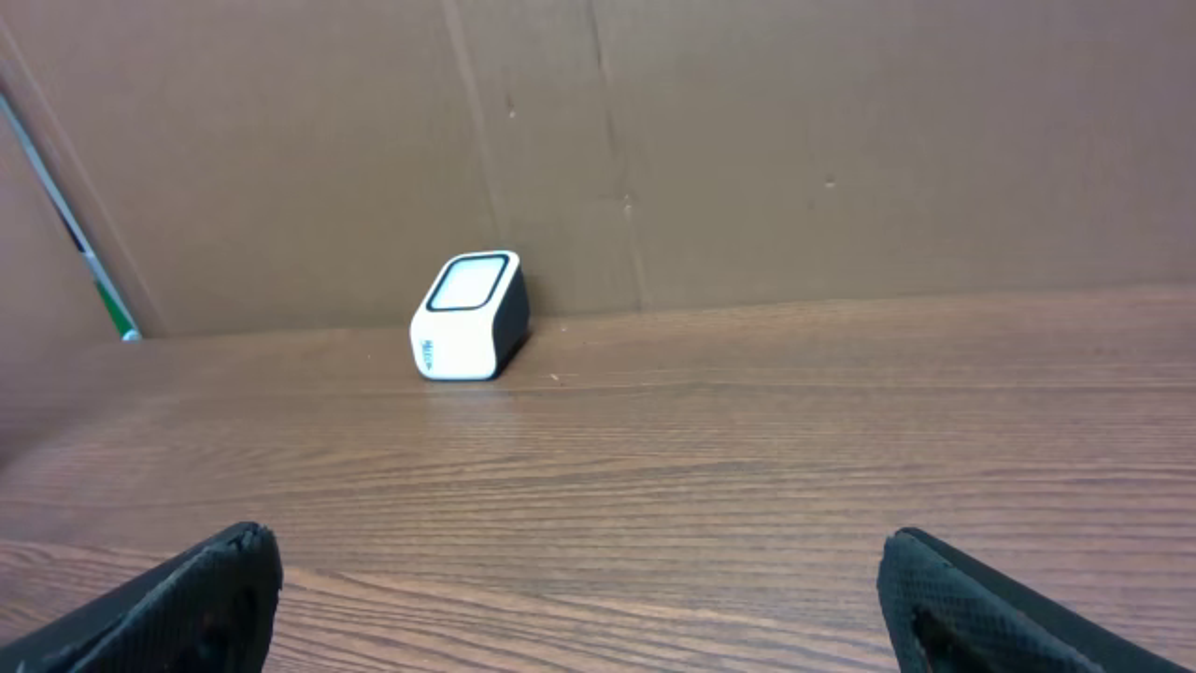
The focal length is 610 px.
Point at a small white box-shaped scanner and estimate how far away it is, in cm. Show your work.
Pixel: (471, 316)
Endpoints: (415, 315), (527, 315)
Span in pixels = 527 - 415 = 112 px
Real span ≈ 11.1 cm
Distance from the camera = focal length · real span / span in pixels = 610 · 11.1 / 112 = 60.5 cm
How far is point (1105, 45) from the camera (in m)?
0.455
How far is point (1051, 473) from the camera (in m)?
0.341
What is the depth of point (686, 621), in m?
0.298
